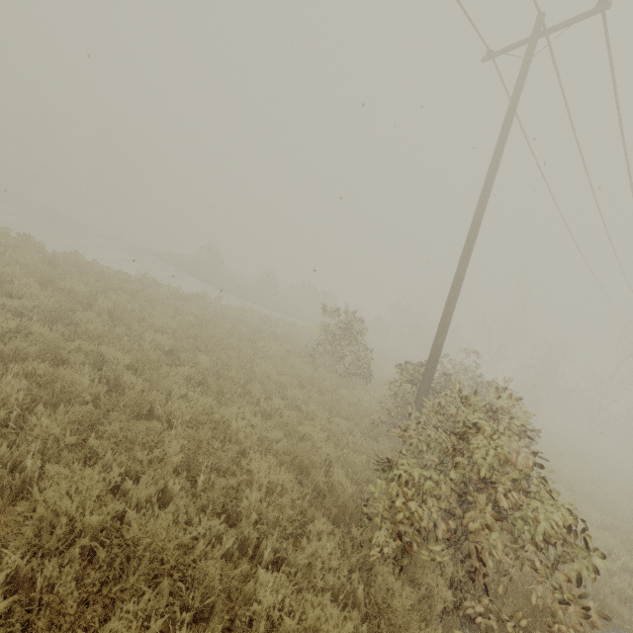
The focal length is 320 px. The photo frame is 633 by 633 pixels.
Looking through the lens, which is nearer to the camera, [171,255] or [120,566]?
[120,566]

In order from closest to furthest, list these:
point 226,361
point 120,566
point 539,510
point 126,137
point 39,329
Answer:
point 120,566
point 539,510
point 39,329
point 226,361
point 126,137

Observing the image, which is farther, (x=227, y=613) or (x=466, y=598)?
(x=466, y=598)

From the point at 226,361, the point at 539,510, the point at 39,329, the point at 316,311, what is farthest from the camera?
the point at 316,311

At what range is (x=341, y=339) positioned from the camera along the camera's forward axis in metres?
13.1

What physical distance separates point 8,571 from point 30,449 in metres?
1.40

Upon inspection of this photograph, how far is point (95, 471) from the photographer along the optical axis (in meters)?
3.45

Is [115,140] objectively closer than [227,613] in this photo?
No

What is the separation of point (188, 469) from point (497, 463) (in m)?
4.25

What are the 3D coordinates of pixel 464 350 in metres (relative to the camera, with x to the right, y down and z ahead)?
(6.04, 1.39, 12.92)

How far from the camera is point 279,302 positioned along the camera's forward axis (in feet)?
87.9

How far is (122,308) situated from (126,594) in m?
8.18

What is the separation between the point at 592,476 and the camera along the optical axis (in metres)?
14.5

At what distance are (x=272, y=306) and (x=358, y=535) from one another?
2257 cm

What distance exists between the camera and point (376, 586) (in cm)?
374

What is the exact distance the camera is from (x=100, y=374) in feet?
19.8

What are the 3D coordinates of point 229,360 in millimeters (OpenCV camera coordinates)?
(-2566, 1305, 9383)

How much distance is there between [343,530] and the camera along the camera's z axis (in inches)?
178

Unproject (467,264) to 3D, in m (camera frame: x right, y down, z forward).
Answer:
(3.92, -1.35, 8.23)

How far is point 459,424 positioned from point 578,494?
9.66 m

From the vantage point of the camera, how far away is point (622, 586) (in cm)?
601
